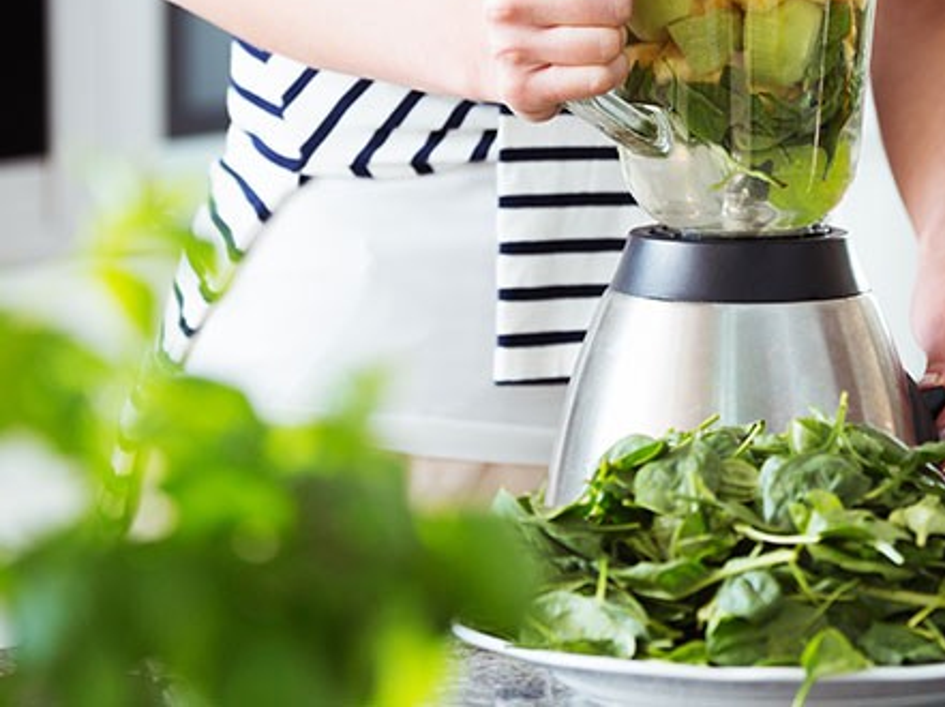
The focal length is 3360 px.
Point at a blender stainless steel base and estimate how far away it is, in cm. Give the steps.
Position in the image: (731, 348)
Edge pixels: (577, 369), (886, 326)
Size in pixels = sqrt((886 - 577)^2 + (369 - 326)^2) = 312 px
Actual size: about 13.8 cm
Distance from the camera = focal length * actual size / size in pixels = 3360 * 13.8 / 312 = 148.6 cm
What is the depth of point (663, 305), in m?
1.48
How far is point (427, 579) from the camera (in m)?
0.88
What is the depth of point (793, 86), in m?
1.48
